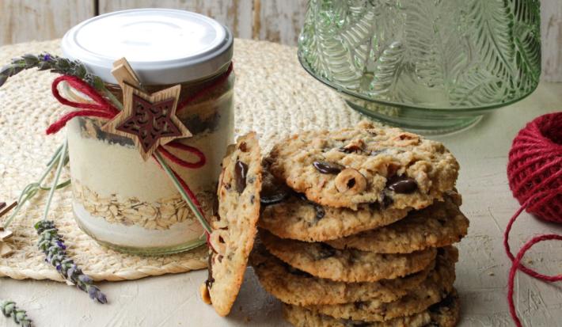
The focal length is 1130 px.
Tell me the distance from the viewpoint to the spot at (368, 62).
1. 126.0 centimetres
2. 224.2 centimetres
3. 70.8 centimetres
3

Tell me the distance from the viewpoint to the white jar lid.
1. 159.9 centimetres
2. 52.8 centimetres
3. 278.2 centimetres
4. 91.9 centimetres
2

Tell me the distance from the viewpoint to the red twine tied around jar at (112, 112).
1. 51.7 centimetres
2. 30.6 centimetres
1

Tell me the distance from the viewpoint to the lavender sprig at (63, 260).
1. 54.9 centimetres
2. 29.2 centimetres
1

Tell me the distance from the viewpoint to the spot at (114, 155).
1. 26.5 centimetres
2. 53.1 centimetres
2

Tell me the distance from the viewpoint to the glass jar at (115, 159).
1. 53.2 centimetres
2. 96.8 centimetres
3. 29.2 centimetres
1

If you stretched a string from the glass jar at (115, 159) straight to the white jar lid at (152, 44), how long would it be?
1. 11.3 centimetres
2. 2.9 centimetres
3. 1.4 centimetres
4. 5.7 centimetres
4

